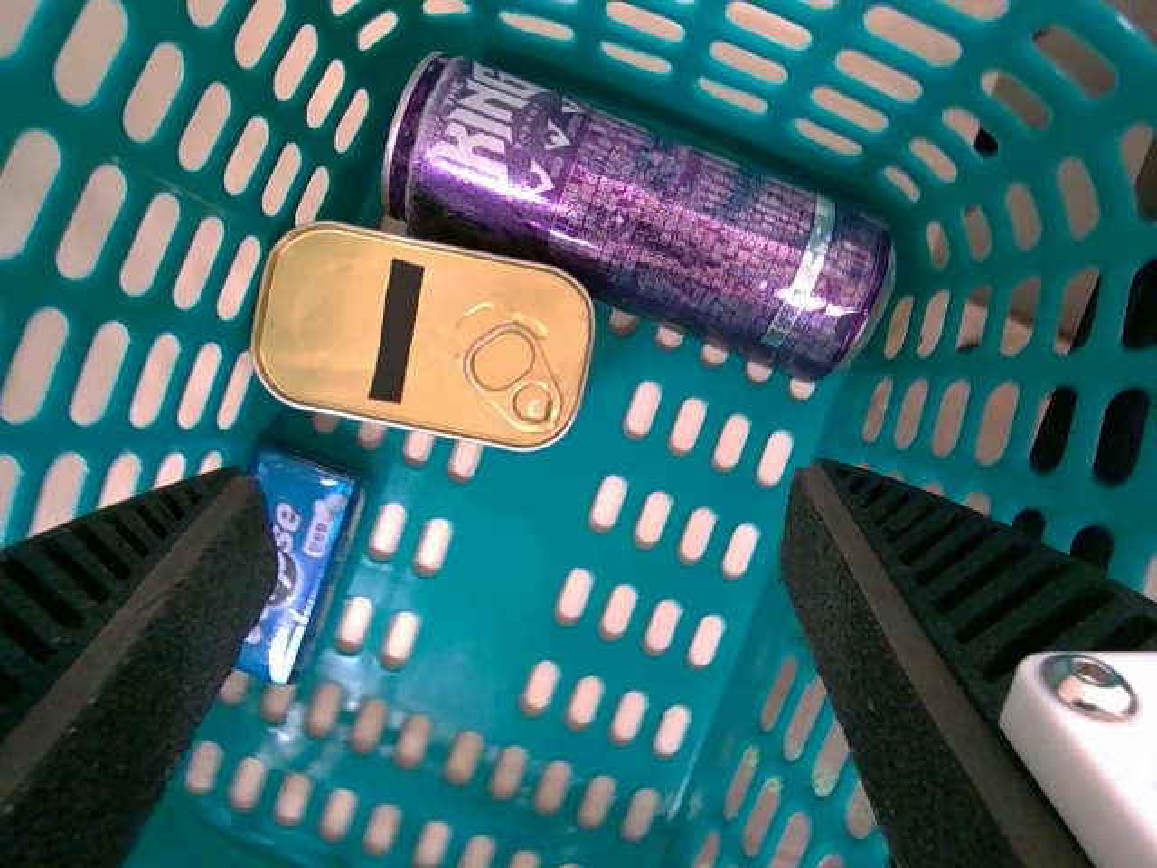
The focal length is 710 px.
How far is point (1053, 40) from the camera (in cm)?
16.9
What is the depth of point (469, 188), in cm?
20.6
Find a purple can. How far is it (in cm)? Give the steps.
Pixel: (724, 255)
Edges: (391, 129), (877, 305)
Size in the image = √((877 - 391)² + (305 - 129)²) = 517 px
Actual size ≈ 15.1 cm
Distance from the camera = focal length · actual size / size in the image = 710 · 15.1 / 517 = 20.7 cm
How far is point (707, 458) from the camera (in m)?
0.27
